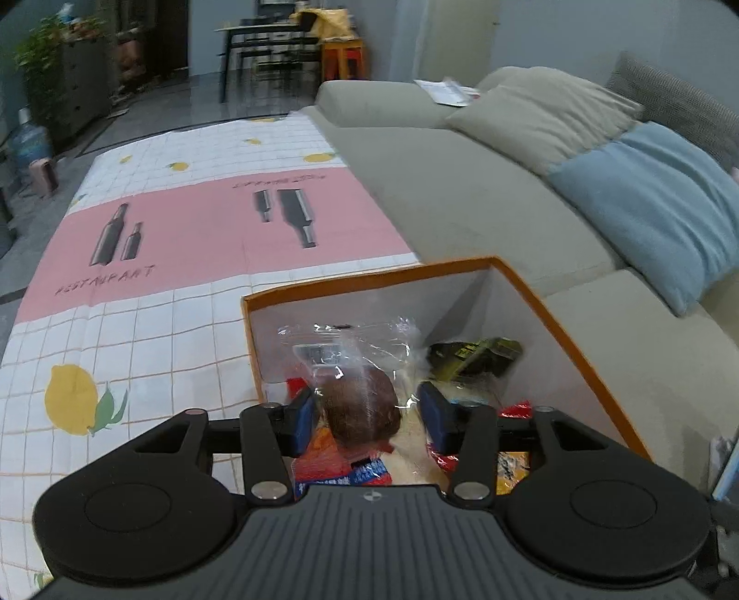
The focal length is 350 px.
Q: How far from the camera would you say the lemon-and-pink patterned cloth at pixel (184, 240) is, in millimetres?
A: 418 millimetres
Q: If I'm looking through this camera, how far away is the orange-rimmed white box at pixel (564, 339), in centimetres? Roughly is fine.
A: 22 centimetres
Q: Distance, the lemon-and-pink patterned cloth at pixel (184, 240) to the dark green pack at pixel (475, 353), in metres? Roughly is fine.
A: 0.40 metres
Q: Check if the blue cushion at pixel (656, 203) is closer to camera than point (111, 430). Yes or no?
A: no
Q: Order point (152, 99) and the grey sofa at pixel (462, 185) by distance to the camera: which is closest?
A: the grey sofa at pixel (462, 185)
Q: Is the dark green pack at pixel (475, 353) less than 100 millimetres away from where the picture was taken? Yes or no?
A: no
